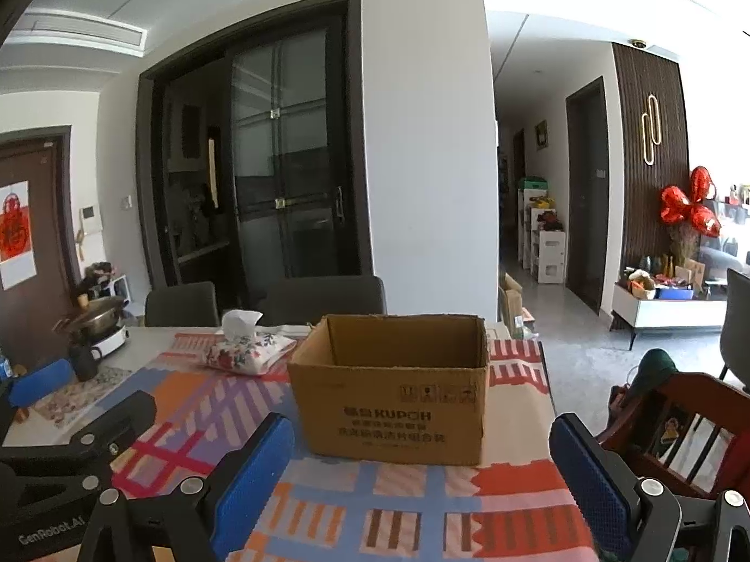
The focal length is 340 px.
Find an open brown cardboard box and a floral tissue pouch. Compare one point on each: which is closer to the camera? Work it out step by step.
Open brown cardboard box: at (392, 387), depth ≈ 35.8 cm
Floral tissue pouch: at (248, 349), depth ≈ 61.7 cm
Depths: 35.8 < 61.7
Closer: open brown cardboard box
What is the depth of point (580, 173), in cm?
294.2
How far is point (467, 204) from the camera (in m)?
1.466
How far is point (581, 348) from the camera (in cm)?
217.4
